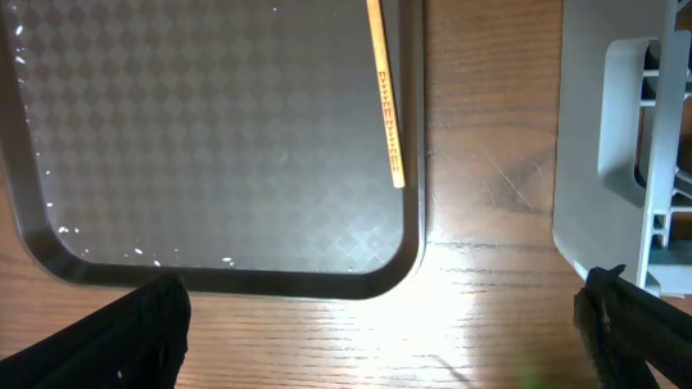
- camera-to-grey dishwasher rack at (611, 120) distance: 18 centimeters
- left or right from the fingertips to the grey dishwasher rack at (611, 120): right
- hand-frame displacement to the wooden stick at (383, 68): 0 centimeters right, 1 centimeter up, 18 centimeters forward
